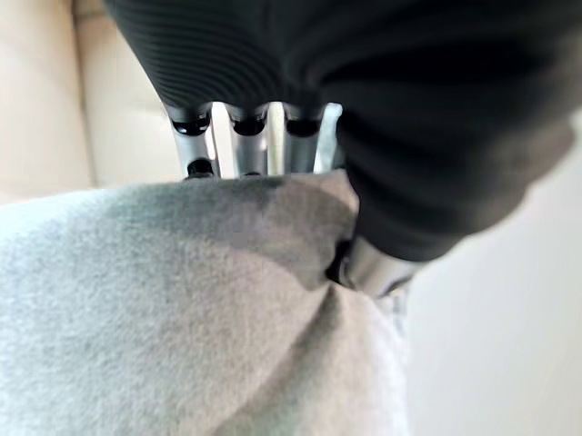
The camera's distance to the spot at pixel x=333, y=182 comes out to 10.1 centimetres.
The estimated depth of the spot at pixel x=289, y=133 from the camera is 11.8 centimetres.
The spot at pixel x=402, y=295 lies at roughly 9.2 centimetres from the camera.
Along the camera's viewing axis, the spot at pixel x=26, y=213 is 8.6 centimetres out.
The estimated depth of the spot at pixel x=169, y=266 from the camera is 9.4 centimetres.
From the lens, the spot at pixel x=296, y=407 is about 8.9 centimetres away.
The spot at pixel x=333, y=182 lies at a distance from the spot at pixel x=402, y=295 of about 4.5 centimetres.
